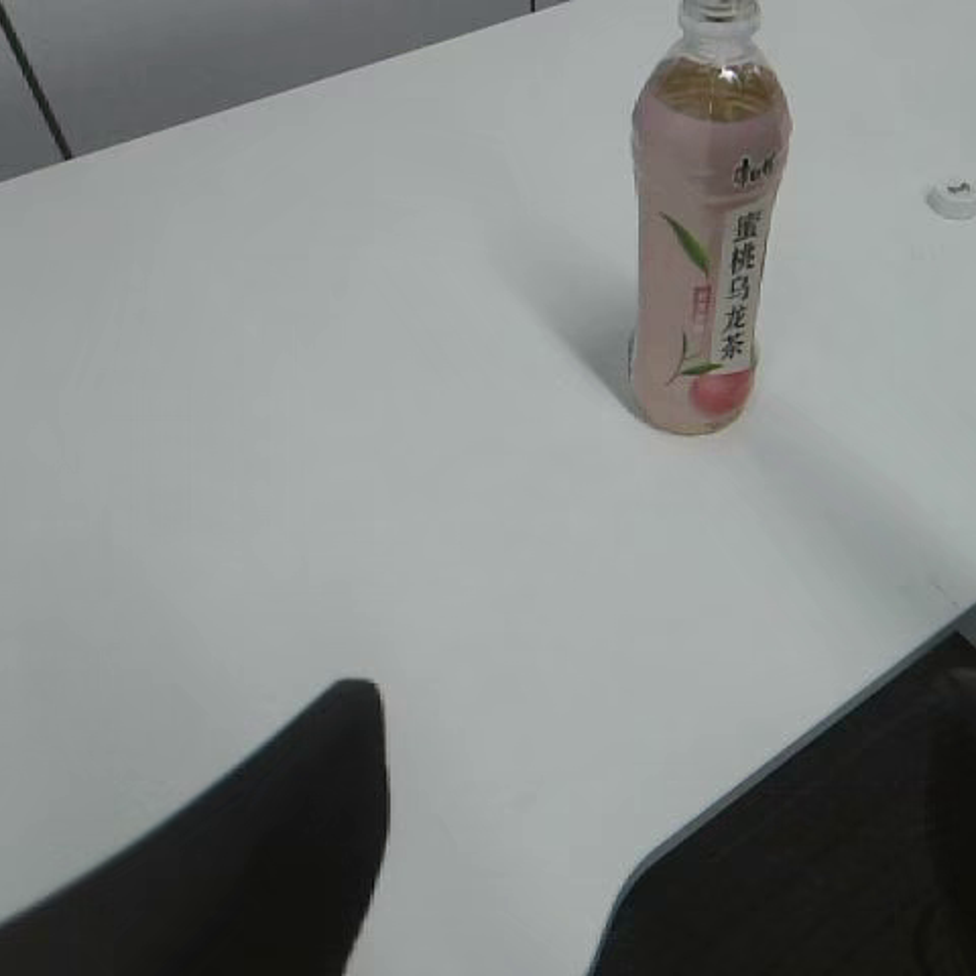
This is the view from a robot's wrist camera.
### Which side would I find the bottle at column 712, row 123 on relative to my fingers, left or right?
right

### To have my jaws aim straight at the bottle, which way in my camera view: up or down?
up

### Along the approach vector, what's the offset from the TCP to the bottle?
approximately 292 millimetres

